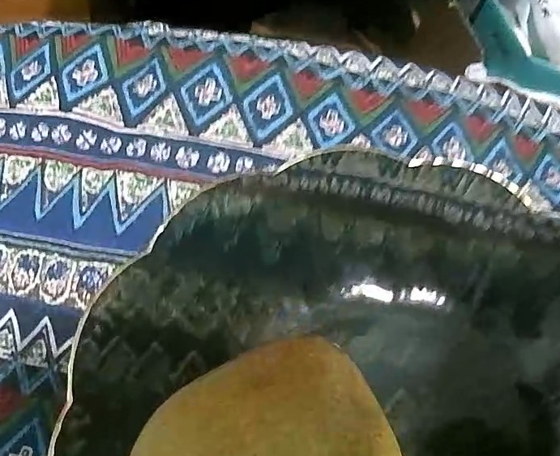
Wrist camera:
nearer of the surface at <514, 251> and the surface at <219, 397> = surface at <219, 397>
measured depth of the surface at <215, 51> (cm) = 28.1
the surface at <51, 268> distance to camera (cm) = 21.7
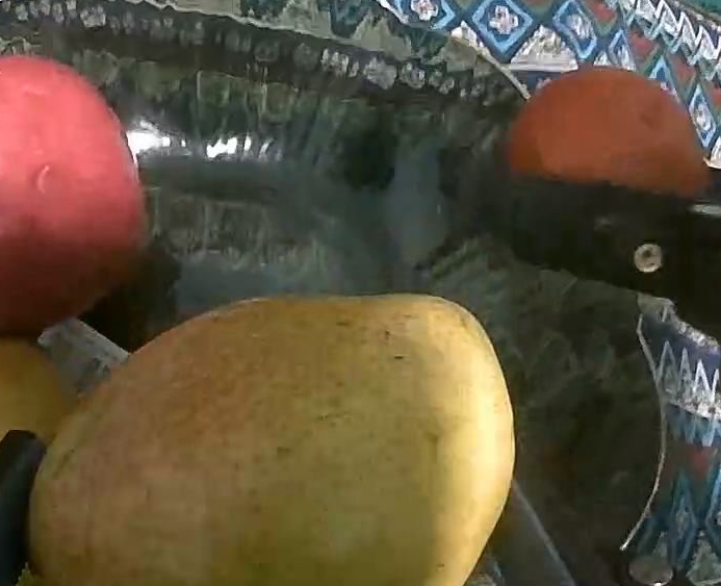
nearer of the surface at <106, 3> and the surface at <669, 349> = surface at <106, 3>
measured depth of the surface at <309, 482> (cm) = 7.9
the surface at <354, 152> distance to camera (cm) = 21.0
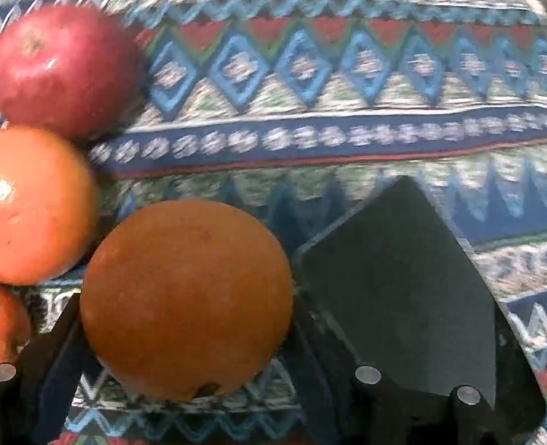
nearer of the surface at <156, 103> and the surface at <209, 300> = surface at <209, 300>
measured depth of the surface at <438, 240> (cm) = 15.9
the surface at <146, 387> distance to camera (cm) = 8.3
